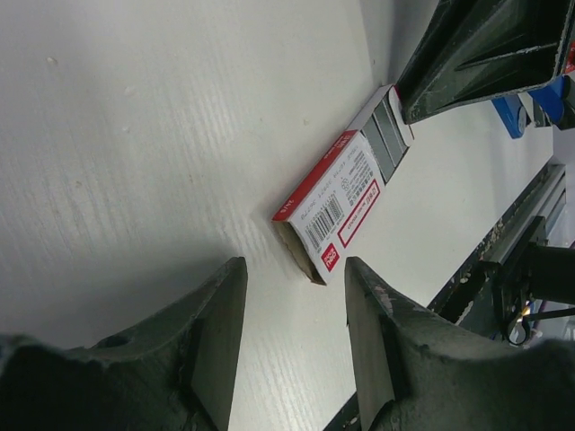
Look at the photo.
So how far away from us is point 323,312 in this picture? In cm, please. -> 19.4cm
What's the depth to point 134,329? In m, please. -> 0.083m
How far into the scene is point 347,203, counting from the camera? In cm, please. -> 18.3cm
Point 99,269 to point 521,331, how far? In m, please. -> 0.460m
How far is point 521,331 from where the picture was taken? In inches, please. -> 16.8in
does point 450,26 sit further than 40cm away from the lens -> nope
